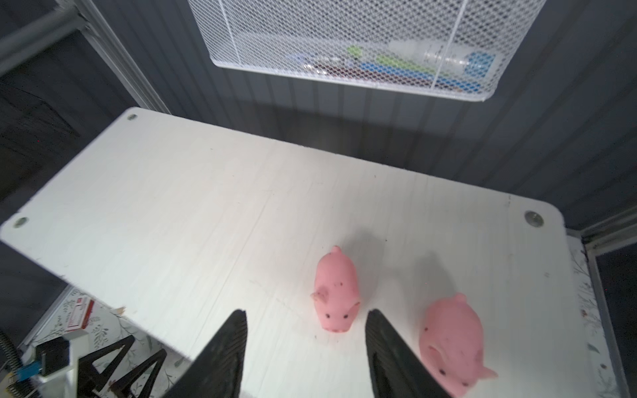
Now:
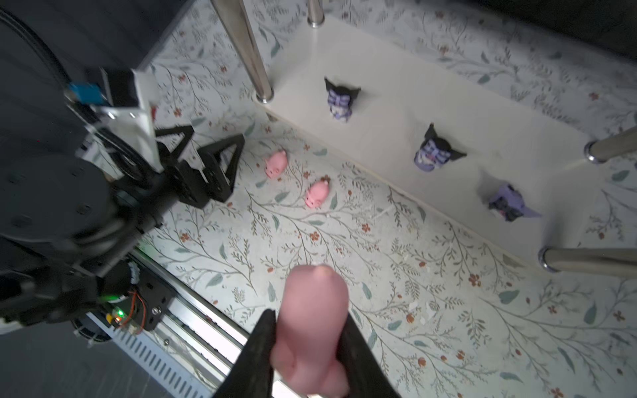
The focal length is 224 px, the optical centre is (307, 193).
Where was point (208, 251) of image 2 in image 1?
out of view
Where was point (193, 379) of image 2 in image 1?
out of view
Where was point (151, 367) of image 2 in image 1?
out of view
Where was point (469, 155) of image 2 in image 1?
hidden
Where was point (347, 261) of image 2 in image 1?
out of view
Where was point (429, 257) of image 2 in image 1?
out of view
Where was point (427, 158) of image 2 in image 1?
hidden
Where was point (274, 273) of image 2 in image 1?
out of view
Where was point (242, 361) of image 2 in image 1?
on the gripper
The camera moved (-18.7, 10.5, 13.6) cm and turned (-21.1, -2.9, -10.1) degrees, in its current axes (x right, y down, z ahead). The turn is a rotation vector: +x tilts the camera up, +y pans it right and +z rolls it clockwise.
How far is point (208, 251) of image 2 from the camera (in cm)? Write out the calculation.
In image 1: out of view, so can't triangulate
Depth by eye ~ 39.5 cm
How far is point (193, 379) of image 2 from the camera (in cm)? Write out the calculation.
In image 1: out of view, so can't triangulate
Depth by eye ~ 35.4 cm
